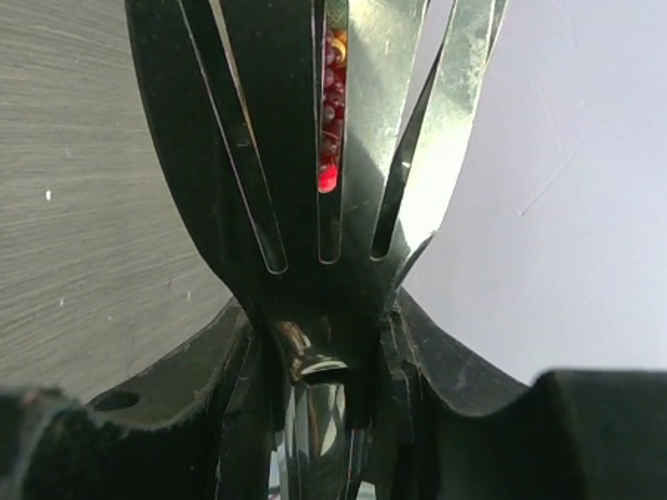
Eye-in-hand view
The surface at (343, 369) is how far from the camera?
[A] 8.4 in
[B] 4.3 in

B

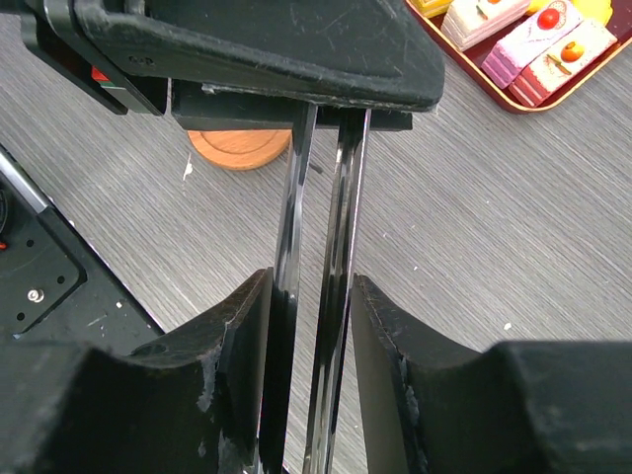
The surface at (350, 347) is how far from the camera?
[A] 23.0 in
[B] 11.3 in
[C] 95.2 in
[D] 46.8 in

B

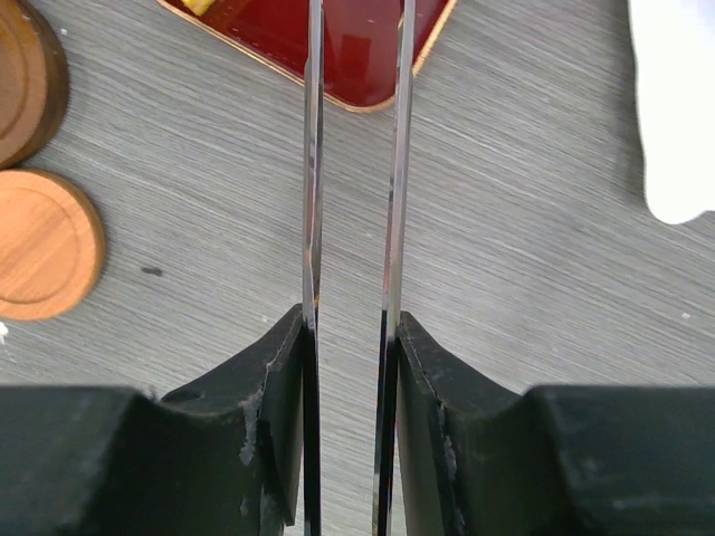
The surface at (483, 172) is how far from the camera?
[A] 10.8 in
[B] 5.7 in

A

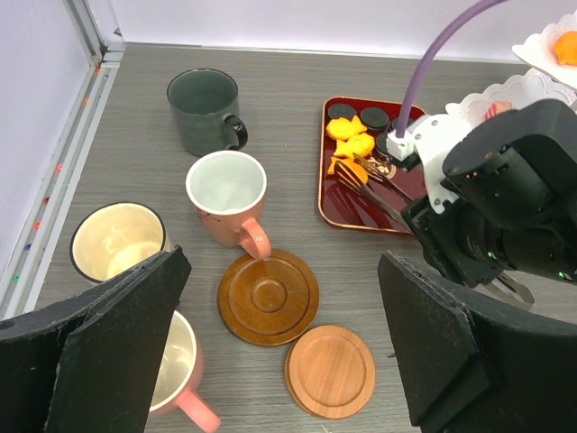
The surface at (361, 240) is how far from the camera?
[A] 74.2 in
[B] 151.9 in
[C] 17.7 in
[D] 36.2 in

C

